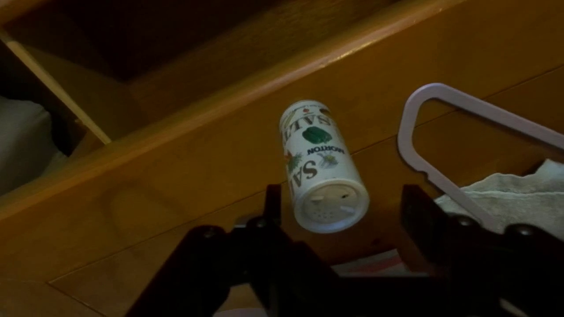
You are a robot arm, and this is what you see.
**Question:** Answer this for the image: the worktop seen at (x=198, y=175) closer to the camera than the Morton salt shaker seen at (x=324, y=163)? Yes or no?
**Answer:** no

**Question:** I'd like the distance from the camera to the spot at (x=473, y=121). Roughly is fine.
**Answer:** It's 26 cm away.

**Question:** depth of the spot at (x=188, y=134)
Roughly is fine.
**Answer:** Estimated at 24 cm.

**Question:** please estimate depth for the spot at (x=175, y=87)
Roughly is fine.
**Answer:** Around 49 cm.

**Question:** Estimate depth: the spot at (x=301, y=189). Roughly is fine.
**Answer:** The depth is 16 cm.

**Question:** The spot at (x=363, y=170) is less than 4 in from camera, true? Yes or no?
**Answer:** no

